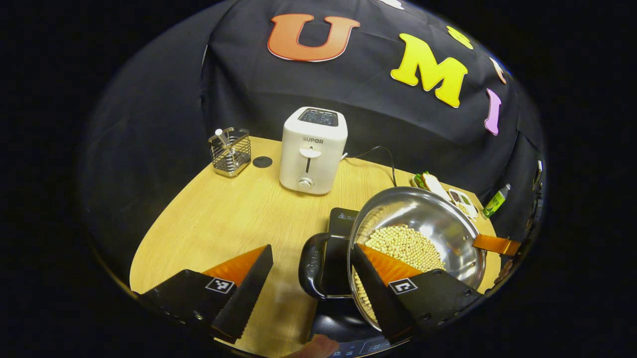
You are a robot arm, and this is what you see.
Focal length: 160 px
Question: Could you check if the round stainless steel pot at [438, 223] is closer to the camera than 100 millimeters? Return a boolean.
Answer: false

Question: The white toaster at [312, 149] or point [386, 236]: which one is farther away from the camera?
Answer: the white toaster at [312, 149]

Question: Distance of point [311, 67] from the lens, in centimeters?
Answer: 39.2 centimeters

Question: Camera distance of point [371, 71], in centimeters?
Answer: 38.8 centimeters

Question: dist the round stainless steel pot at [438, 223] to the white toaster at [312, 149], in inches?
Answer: 11.1 inches

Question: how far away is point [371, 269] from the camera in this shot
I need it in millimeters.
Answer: 100 millimeters

